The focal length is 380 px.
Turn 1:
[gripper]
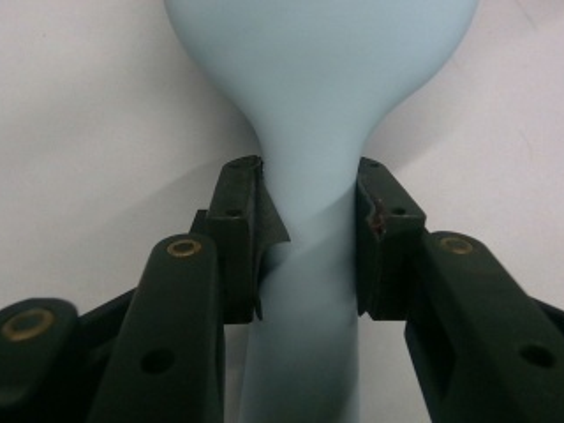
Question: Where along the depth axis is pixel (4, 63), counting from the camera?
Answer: Pixel (4, 63) sits about 0.107 m away.

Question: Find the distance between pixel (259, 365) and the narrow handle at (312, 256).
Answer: Close to 0.027 m.

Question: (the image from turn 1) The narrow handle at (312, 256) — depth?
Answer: It's roughly 0.084 m from the lens.

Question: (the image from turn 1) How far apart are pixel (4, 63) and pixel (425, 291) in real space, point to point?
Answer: I'd say 0.126 m.

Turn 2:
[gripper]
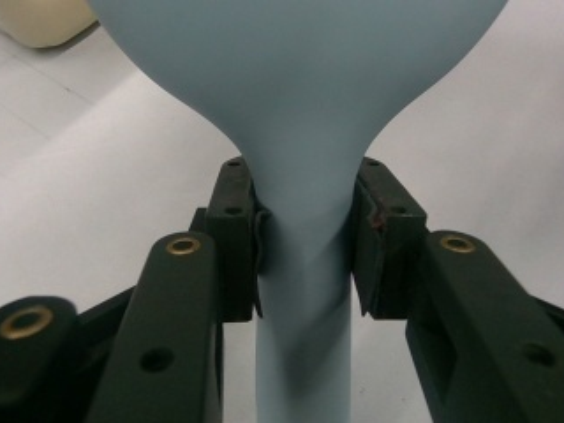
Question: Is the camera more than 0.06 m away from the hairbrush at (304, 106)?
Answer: Yes

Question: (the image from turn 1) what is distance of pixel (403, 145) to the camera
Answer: Its depth is about 0.114 m.

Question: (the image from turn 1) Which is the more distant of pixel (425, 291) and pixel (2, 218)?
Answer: Pixel (2, 218).

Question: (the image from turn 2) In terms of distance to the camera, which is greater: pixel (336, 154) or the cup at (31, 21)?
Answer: I think the cup at (31, 21).

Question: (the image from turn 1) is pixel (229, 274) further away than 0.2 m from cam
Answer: No

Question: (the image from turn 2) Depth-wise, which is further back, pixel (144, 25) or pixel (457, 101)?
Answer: pixel (457, 101)

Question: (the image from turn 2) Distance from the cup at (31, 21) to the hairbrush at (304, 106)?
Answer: It's about 0.216 m.

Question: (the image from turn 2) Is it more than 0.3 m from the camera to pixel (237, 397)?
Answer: No

